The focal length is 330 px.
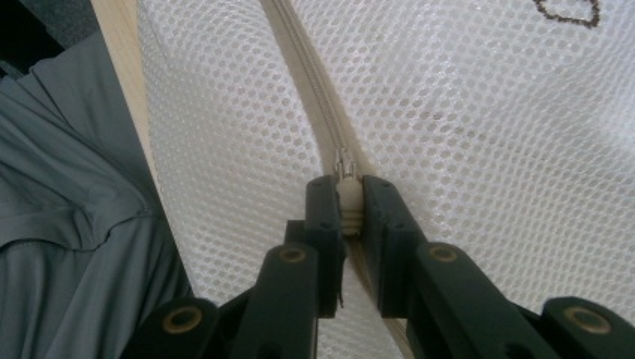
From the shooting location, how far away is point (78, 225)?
220mm

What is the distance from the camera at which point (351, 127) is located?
112 millimetres

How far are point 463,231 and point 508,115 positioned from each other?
0.044m

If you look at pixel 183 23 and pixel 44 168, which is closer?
pixel 183 23

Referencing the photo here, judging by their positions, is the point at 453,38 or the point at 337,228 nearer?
the point at 337,228

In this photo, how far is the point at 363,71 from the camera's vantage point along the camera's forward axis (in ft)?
0.378

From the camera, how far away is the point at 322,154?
10.6 centimetres

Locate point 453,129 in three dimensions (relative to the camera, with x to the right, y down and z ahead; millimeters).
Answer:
(46, -17, 109)

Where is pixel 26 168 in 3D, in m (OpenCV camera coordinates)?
(-0.199, -0.008, 0.221)

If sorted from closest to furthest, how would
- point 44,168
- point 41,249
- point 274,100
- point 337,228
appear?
1. point 337,228
2. point 274,100
3. point 41,249
4. point 44,168

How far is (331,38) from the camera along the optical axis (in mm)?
122

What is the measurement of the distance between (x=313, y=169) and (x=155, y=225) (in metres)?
0.160

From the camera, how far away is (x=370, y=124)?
112mm

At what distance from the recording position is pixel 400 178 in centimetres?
11.1

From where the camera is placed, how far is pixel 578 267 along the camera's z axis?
4.87 inches

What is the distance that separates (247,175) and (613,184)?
0.445 feet

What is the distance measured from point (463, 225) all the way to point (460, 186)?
1.4 centimetres

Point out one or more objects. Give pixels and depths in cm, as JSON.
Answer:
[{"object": "zipper track", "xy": [307, 68], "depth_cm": 11.5}]
